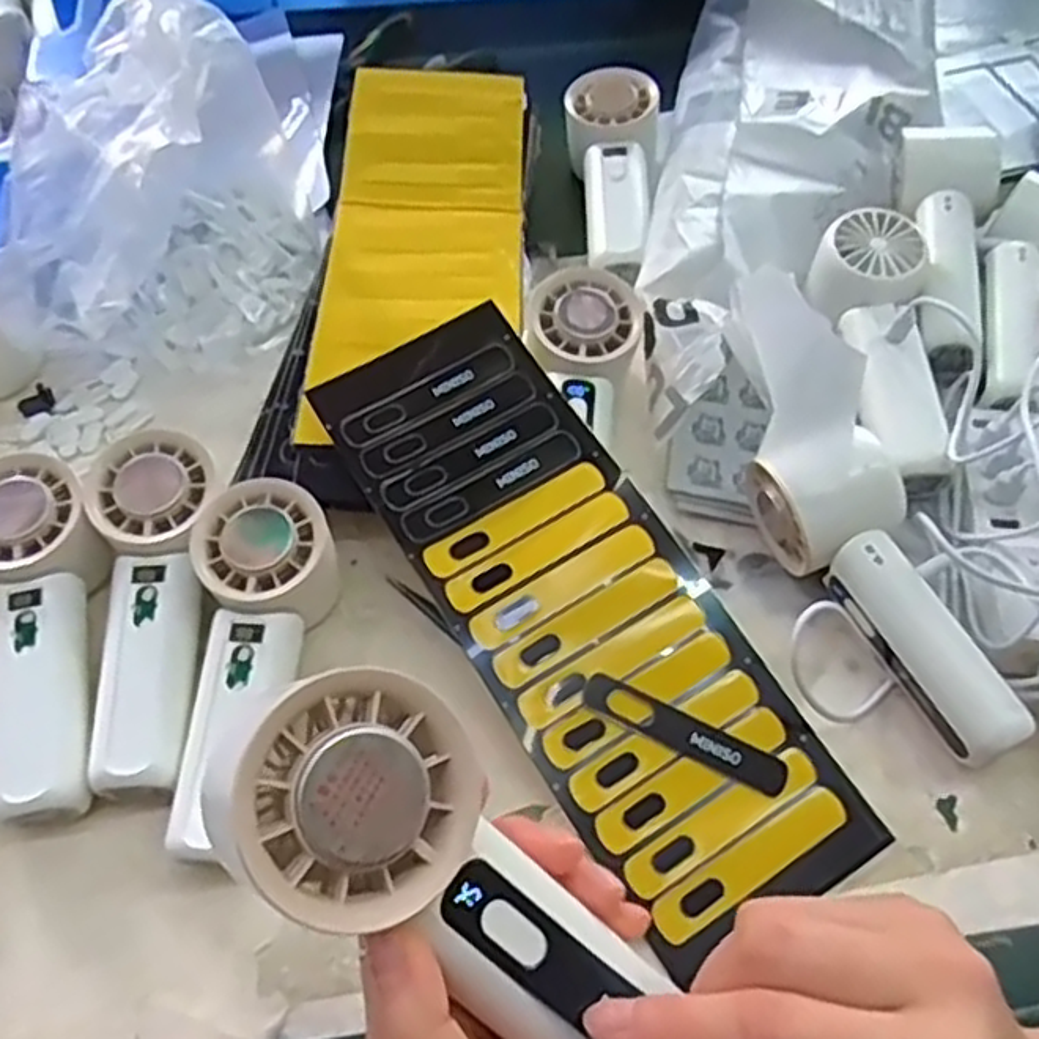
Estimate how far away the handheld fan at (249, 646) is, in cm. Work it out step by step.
Edges: (254, 478), (220, 862)
Physical size ≈ 16.3 cm
Size in pixels = sqrt((254 - 220)^2 + (862 - 478)^2) = 386 px
Focal length ≈ 970 px
Distance = focal length * physical size / size in pixels = 970 * 16.3 / 386 = 41.0 cm
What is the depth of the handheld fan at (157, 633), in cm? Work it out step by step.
Edges: (150, 429), (150, 790)
Physical size ≈ 15.6 cm
Size in pixels = 790 - 429 = 361 px
Distance = focal length * physical size / size in pixels = 970 * 15.6 / 361 = 41.9 cm
